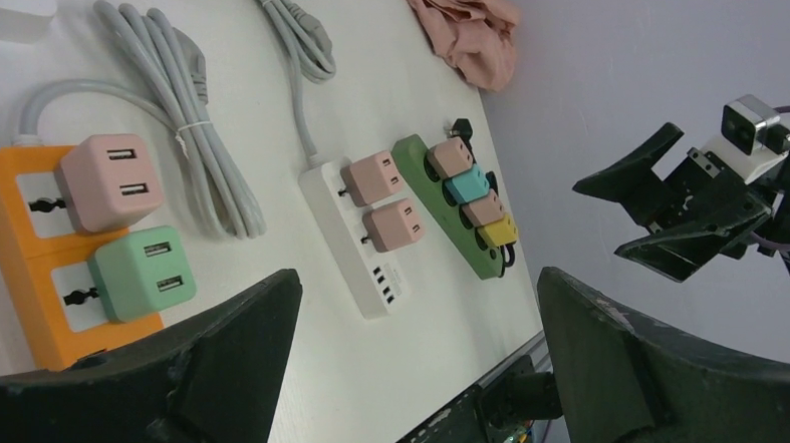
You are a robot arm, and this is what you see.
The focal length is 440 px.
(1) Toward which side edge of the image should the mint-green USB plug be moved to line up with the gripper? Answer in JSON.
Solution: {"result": "right"}
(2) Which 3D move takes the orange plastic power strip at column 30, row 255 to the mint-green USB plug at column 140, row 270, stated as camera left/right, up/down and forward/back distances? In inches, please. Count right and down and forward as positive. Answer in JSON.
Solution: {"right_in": 2.1, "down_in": 0.3, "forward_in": -0.1}
